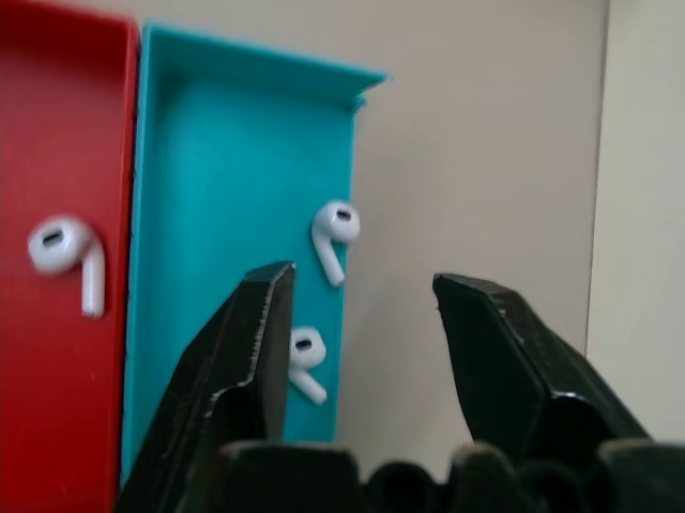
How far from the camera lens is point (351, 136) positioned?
16.4 cm

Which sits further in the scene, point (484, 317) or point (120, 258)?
point (120, 258)

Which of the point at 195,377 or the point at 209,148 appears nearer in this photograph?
the point at 195,377

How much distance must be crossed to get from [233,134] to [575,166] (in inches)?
6.94

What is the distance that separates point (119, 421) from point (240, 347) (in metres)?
0.089

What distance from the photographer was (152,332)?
0.454ft

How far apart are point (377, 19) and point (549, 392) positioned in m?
0.157

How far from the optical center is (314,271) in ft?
0.529

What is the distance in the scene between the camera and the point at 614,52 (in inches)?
8.89

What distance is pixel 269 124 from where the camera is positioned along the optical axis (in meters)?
0.154

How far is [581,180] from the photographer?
0.725ft

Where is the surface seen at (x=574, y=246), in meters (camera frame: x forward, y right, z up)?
(0.220, 0.125, 0.005)

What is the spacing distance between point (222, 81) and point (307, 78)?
0.030 m

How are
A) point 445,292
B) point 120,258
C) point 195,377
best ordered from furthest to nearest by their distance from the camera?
point 120,258
point 445,292
point 195,377

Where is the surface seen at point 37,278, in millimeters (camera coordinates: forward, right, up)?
(129, -92, -7)

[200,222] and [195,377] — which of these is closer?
[195,377]

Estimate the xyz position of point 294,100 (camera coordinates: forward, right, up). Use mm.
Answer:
(157, -15, 58)

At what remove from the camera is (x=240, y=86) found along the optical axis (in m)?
0.149

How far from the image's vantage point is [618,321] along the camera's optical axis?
9.08 inches

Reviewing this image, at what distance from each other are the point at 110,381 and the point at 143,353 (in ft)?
0.046

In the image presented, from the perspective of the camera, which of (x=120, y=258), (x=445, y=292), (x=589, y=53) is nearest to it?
(x=445, y=292)

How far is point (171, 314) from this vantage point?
5.61 inches

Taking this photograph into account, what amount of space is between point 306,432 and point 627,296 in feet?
0.639
